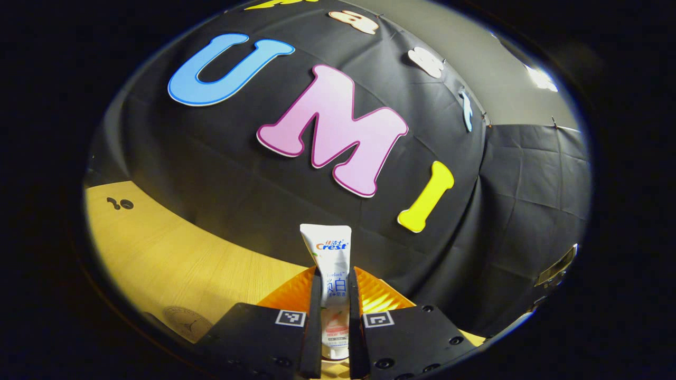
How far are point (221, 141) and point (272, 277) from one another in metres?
0.406

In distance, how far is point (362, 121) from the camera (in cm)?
41.8

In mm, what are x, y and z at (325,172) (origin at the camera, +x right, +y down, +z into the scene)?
(-31, -61, 425)

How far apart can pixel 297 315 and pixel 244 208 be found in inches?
15.75

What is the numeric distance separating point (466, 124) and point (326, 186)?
0.766 meters

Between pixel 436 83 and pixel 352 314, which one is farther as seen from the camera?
pixel 436 83

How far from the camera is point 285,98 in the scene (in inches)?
13.13

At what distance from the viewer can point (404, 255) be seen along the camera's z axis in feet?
2.044

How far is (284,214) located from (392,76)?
1.997ft

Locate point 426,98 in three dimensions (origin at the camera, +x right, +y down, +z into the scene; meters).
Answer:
(0.340, -0.416, 0.483)

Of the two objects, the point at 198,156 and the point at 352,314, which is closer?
the point at 352,314

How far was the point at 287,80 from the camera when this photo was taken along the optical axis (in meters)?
0.320

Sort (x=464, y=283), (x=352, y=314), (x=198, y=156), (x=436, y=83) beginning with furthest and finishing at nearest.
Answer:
(x=464, y=283)
(x=436, y=83)
(x=198, y=156)
(x=352, y=314)

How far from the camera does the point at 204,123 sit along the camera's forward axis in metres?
0.276

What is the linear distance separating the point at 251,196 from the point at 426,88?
744 millimetres

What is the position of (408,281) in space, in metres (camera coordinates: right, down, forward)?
(0.362, 0.505, 0.702)

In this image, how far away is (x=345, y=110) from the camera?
0.393 m

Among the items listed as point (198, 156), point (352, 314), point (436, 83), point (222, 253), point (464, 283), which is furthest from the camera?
point (464, 283)

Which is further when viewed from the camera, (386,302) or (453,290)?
(453,290)

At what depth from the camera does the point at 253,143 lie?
342mm

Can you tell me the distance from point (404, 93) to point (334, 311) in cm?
64.9

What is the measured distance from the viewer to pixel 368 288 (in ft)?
0.309

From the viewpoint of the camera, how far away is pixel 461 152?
60.6 centimetres
